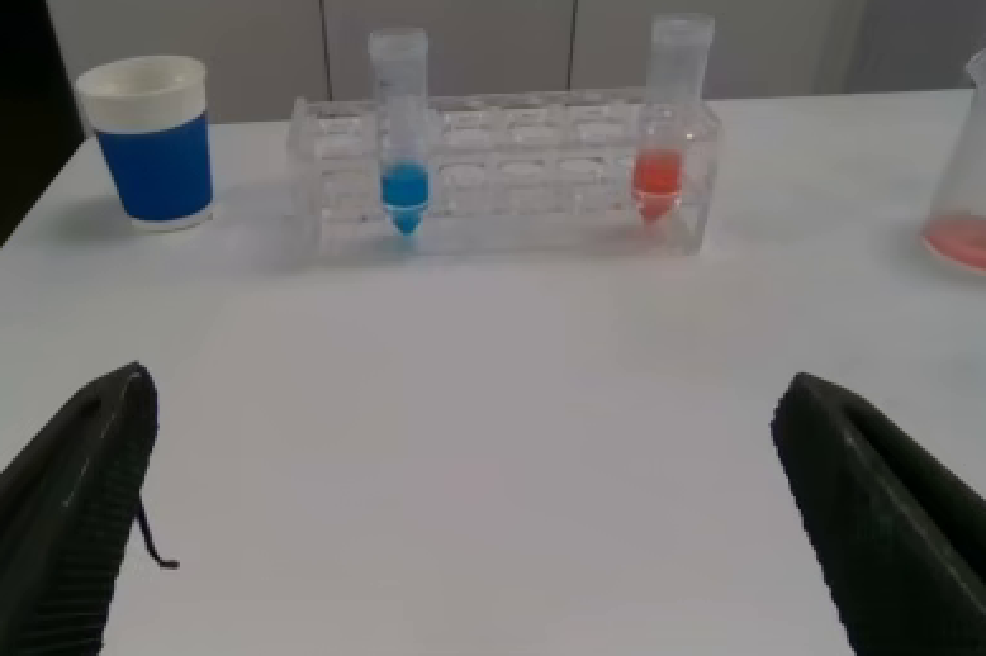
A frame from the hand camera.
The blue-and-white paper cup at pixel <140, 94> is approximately 0.06 meters in width.
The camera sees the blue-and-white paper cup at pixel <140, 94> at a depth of 0.47 meters.
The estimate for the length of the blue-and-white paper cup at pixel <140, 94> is 0.10 meters.
